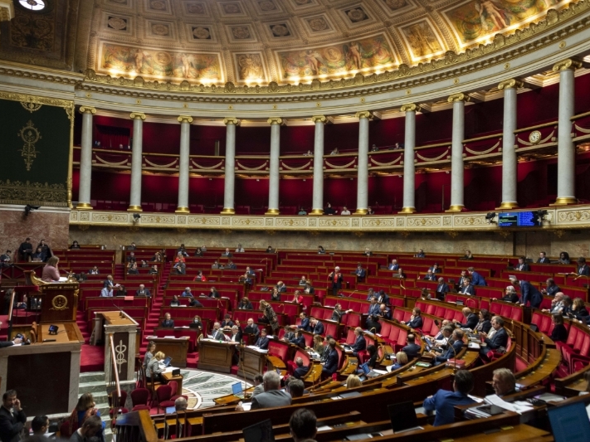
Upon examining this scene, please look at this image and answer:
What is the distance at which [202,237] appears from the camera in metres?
26.7

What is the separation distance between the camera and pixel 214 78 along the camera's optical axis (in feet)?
91.0

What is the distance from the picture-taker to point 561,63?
17.7 metres

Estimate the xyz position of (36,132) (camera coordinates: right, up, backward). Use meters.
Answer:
(-11.59, 3.99, -22.44)

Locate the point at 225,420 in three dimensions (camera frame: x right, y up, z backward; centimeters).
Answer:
(-64, -184, -461)

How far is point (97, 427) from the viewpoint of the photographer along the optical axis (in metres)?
4.74

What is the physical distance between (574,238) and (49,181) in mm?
21409

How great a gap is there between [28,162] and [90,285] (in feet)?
28.1

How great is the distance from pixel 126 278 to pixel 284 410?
15.8 metres

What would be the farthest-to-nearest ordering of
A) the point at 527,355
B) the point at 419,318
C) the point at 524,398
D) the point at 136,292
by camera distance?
the point at 136,292 > the point at 419,318 > the point at 527,355 > the point at 524,398

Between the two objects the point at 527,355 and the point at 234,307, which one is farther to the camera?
the point at 234,307

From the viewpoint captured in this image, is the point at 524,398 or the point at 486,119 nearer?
the point at 524,398

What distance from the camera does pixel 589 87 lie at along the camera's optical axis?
1946 cm

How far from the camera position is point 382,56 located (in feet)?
80.4

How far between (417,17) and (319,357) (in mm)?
17463

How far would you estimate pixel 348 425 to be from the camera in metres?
4.37

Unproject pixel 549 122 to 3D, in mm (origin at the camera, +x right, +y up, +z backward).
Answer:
(10034, 3888, -19566)

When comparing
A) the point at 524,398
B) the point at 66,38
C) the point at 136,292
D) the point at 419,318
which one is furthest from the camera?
the point at 66,38

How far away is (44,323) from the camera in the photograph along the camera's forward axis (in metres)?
9.90

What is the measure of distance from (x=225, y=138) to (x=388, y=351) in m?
22.2

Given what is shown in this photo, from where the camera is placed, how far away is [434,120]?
25568 mm

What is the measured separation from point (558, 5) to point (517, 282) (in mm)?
11462

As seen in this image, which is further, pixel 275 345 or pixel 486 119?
pixel 486 119
